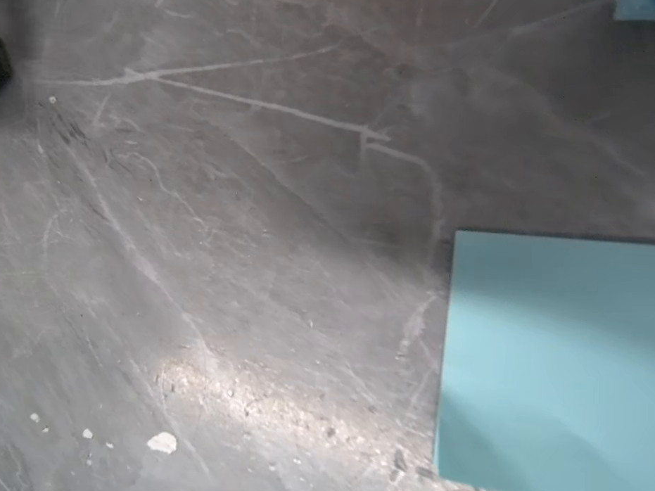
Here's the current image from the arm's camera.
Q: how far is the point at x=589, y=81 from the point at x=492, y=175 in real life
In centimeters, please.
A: about 3.5 cm
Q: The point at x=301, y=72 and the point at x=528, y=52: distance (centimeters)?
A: about 6.8 cm
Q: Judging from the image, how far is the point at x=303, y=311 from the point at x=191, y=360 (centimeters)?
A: about 4.9 cm
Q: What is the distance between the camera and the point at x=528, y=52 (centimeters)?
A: about 15.5 cm
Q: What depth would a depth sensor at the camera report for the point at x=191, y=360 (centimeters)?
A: about 17.9 cm
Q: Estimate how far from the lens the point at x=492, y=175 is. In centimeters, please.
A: about 16.0 cm
